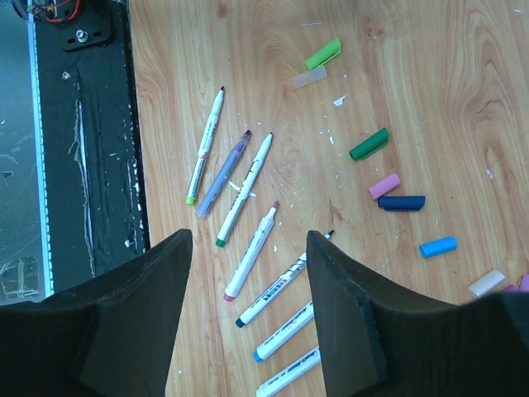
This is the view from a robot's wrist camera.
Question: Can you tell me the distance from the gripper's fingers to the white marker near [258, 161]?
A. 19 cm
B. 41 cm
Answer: A

